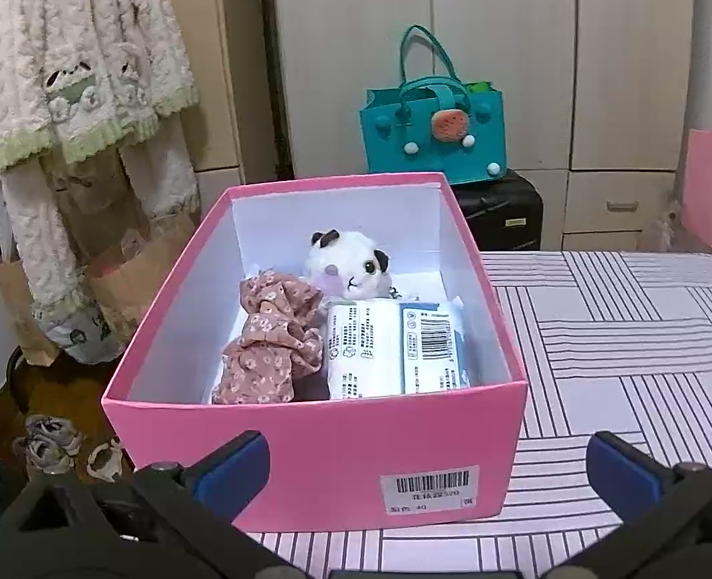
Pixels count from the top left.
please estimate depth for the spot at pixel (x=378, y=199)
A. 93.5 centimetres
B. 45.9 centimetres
B. 45.9 centimetres
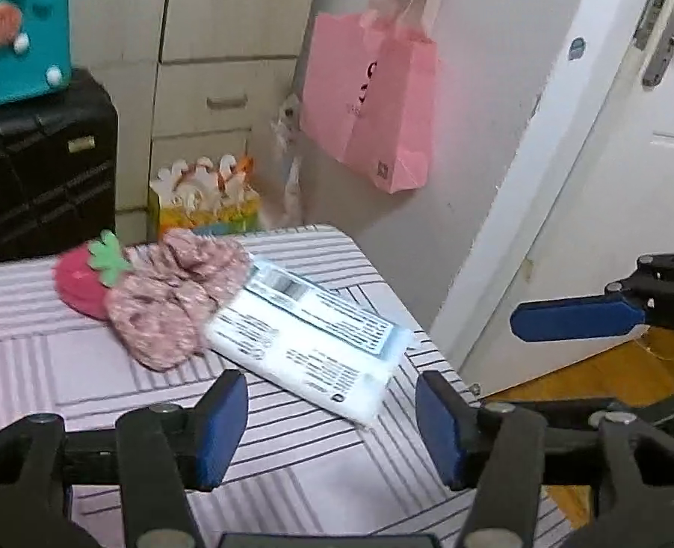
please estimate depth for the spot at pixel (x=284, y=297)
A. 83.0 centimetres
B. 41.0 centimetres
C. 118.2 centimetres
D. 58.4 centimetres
B. 41.0 centimetres
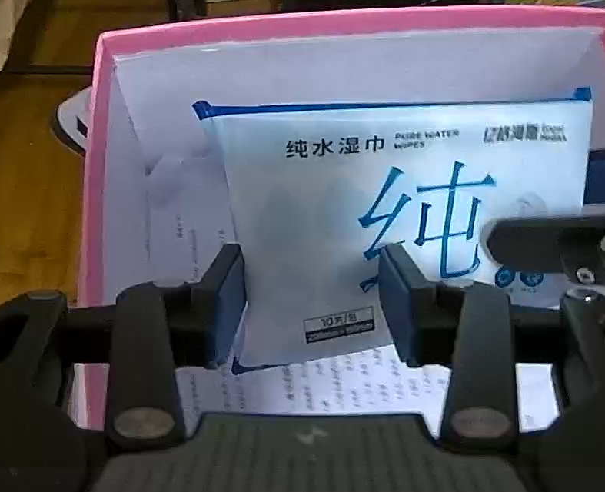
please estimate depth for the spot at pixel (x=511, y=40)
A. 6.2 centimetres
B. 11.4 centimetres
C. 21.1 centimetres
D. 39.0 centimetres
C. 21.1 centimetres
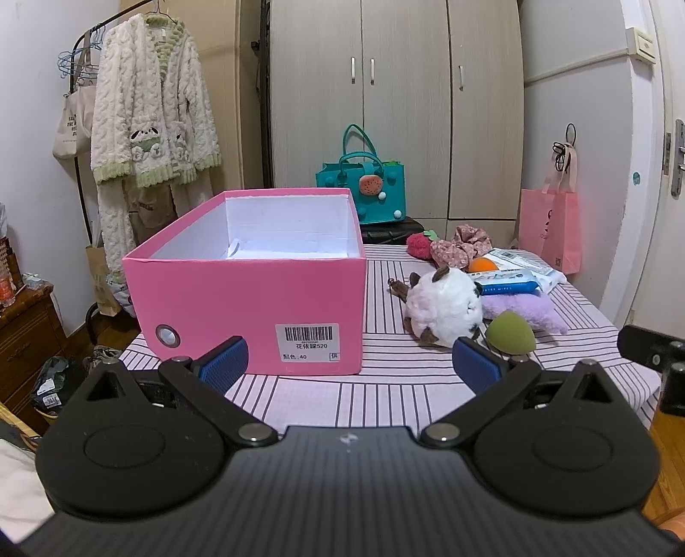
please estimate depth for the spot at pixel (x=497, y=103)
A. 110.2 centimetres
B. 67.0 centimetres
A. 110.2 centimetres
